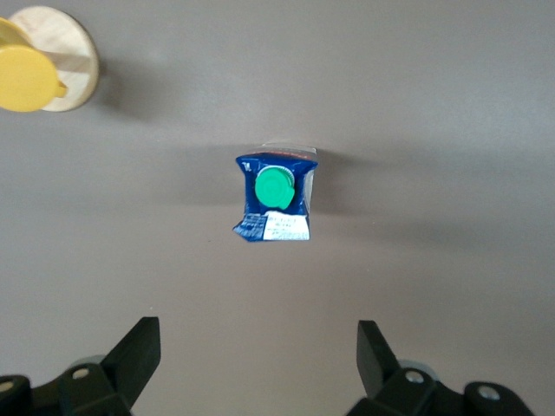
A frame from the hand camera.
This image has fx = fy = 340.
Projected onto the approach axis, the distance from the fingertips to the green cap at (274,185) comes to 11.1 centimeters.
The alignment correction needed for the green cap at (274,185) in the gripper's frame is 0.6 centimeters to the right and 7.3 centimeters up.
